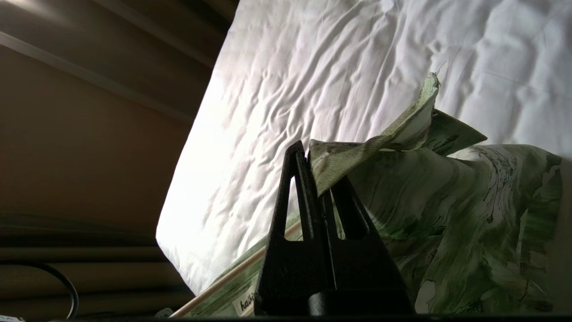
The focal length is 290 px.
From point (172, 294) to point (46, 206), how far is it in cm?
74.5

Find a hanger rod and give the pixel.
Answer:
[232,273]

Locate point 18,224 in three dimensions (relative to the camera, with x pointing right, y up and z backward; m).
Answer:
(-1.060, -0.250, -1.123)

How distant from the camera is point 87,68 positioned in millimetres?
1201

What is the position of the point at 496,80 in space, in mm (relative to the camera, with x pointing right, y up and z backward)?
(268, 104, -355)

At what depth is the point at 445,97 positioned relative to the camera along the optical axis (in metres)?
0.393

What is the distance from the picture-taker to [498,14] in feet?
1.224

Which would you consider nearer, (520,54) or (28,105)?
(520,54)

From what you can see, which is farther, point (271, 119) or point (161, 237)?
point (161, 237)

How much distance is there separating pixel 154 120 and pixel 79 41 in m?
0.437

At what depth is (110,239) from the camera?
4.497 ft

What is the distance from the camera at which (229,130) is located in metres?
0.723

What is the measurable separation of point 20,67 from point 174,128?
24.88 inches

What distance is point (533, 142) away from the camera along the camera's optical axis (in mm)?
312

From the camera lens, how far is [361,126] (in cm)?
47.4

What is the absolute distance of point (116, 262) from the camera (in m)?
1.387

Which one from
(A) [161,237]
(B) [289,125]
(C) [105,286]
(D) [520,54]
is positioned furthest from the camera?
(C) [105,286]

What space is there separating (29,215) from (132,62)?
0.786 m
